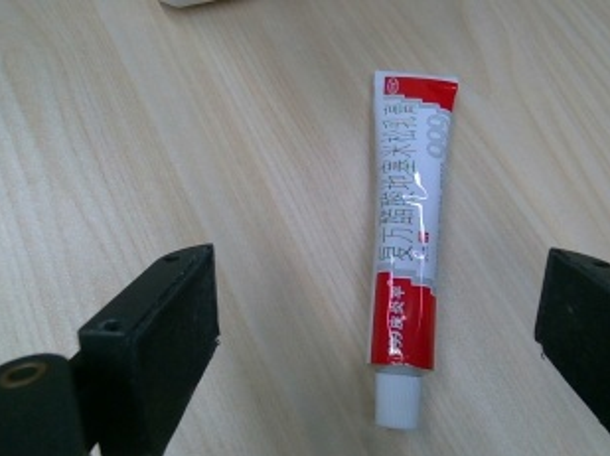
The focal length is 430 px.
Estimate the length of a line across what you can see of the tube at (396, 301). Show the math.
Actual span ~ 13.1 cm
Edge pixels: (385, 428), (416, 76)
Apparent span = sqrt((416 - 385)**2 + (428 - 76)**2) = 353 px
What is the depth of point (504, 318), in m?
0.161
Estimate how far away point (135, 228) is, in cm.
15.1
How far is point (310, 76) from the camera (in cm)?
17.7
